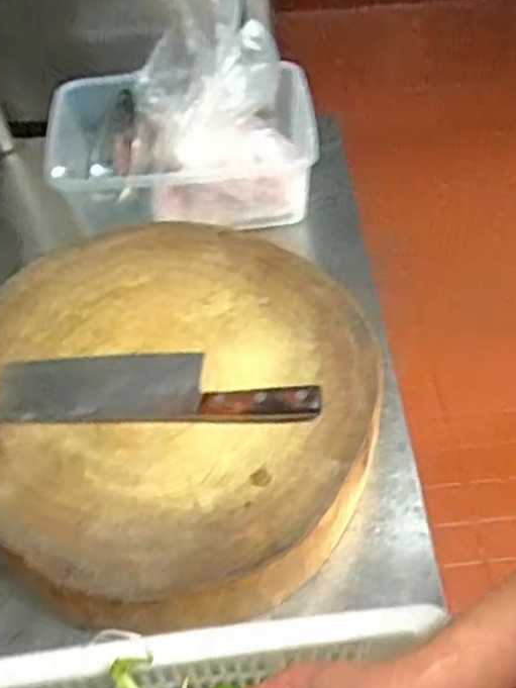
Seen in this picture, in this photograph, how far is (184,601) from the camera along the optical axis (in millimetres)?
577

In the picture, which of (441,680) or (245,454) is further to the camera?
(245,454)

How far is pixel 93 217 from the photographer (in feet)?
3.379

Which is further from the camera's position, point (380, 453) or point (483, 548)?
point (483, 548)

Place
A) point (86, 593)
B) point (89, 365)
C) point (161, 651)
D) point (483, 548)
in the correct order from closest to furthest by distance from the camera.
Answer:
point (161, 651) < point (86, 593) < point (89, 365) < point (483, 548)

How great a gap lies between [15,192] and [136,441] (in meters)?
0.716

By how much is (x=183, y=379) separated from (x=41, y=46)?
70.1cm

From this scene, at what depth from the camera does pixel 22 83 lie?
1.175 m

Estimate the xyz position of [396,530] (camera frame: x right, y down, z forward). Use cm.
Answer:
(14.1, 19.0, 69.0)

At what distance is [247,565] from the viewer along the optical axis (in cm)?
57.4

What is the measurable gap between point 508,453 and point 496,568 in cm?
31.2

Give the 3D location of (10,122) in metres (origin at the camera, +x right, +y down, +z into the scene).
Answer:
(-0.388, -0.342, 1.191)

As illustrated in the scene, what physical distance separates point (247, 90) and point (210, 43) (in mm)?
86

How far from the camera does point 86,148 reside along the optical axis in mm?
1109

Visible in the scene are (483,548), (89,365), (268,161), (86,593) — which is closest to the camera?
(86,593)

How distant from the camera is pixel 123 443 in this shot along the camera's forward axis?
666mm

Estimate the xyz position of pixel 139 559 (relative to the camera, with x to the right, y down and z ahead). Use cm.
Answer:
(-10.0, 18.2, 58.2)

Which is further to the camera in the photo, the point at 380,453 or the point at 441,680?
the point at 380,453

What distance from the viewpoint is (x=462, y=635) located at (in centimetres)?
37.4

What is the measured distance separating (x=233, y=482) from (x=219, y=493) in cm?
1.6

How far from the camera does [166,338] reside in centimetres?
74.9

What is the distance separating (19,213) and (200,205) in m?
0.414

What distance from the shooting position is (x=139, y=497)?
627 mm
